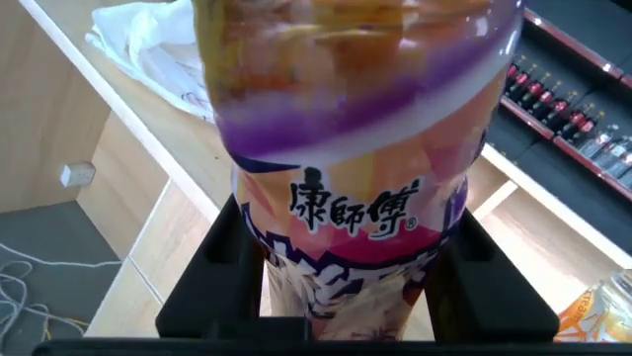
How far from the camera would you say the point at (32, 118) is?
95.0 centimetres.
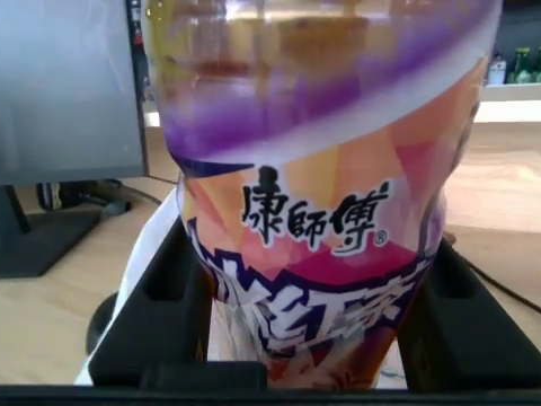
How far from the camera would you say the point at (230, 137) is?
6.3 centimetres.
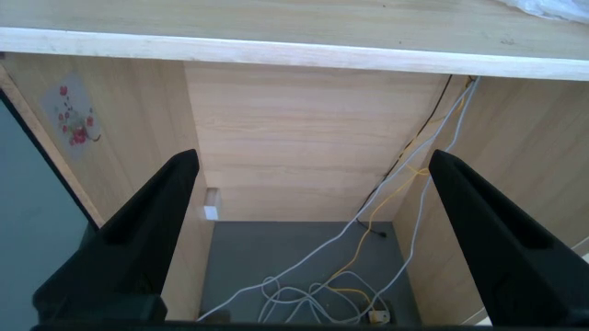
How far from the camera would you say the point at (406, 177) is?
108.3 centimetres.
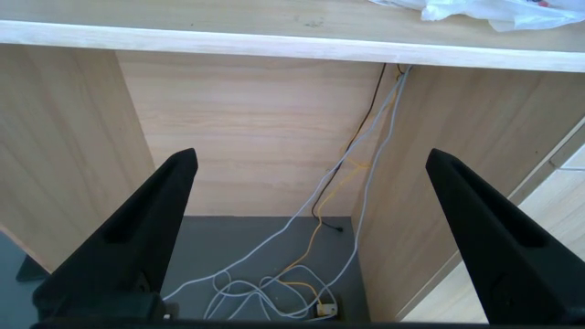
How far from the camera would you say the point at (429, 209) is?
69.4 centimetres.
